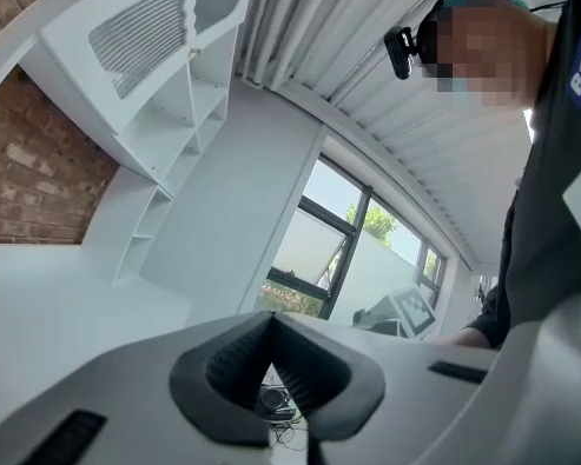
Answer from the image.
viewer distance to pixel (311,297) (meters) ... 2.07
viewer distance to pixel (363,190) (meters) ... 2.32
closer one (pixel (158,206), pixel (372,238)) ... pixel (158,206)
camera-to-pixel (338,104) distance (meters) ... 1.68
distance camera to pixel (410,107) (meters) ... 1.37
pixel (220,148) depth value (meters) ... 1.32
